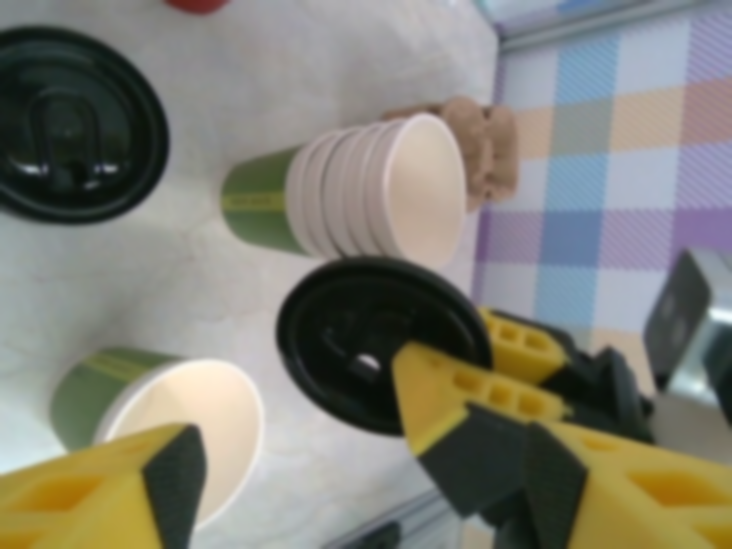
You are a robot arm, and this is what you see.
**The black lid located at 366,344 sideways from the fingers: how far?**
Right 0.2 cm

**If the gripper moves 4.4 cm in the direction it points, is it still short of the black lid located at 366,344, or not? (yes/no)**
Yes

